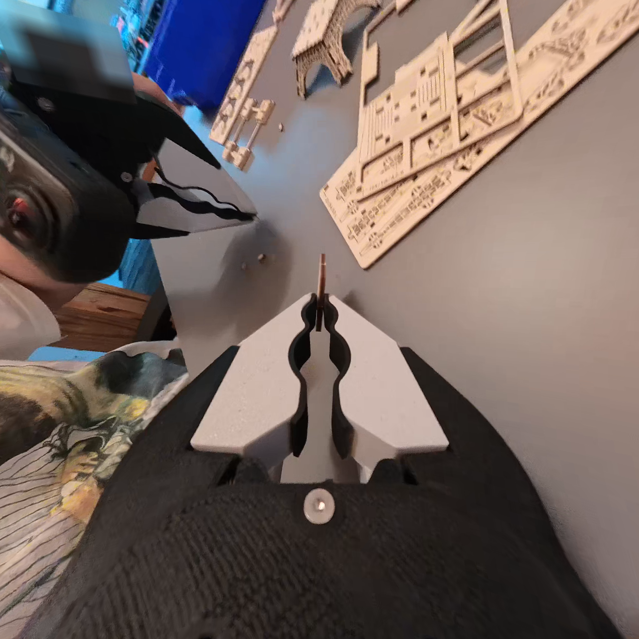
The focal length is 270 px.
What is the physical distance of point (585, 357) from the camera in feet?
0.30

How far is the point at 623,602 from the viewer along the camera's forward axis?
7.5 centimetres

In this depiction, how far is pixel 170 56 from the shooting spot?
39.6 centimetres

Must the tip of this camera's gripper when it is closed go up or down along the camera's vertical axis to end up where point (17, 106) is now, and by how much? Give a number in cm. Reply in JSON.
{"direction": "up", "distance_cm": 7.4}

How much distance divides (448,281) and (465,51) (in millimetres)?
138

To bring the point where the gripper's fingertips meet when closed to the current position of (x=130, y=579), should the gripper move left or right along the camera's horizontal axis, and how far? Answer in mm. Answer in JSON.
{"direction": "left", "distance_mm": 29}

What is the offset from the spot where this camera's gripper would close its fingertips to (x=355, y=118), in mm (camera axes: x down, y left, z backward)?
(-140, -28, -54)

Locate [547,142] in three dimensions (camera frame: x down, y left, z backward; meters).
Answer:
(-0.076, -0.098, -0.115)

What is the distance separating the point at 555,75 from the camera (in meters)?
0.12

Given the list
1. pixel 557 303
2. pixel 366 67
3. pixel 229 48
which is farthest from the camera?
pixel 229 48

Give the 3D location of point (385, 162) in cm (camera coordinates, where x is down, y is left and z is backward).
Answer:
(-10.1, -4.2, -17.2)

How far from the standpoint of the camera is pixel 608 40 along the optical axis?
0.347 feet

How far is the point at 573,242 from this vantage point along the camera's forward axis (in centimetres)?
10.1

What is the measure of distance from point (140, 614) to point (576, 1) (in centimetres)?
24.1

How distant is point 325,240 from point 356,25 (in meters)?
0.20

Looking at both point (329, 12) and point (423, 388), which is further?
point (329, 12)

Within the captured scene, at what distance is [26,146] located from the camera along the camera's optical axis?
95 millimetres

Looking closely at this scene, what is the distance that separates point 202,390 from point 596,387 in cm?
12.6

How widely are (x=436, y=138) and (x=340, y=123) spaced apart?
10.2cm

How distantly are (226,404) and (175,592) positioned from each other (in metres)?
0.04

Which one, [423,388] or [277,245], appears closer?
[423,388]

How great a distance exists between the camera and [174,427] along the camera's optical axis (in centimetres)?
6.7

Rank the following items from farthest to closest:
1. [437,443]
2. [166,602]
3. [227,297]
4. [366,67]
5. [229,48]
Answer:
[229,48]
[227,297]
[366,67]
[437,443]
[166,602]

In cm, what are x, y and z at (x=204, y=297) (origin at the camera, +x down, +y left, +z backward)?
(-2.6, 14.0, -32.5)

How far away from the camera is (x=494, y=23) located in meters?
0.14

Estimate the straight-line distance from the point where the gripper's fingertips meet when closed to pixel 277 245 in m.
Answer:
0.11

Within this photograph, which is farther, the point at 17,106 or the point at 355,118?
the point at 355,118
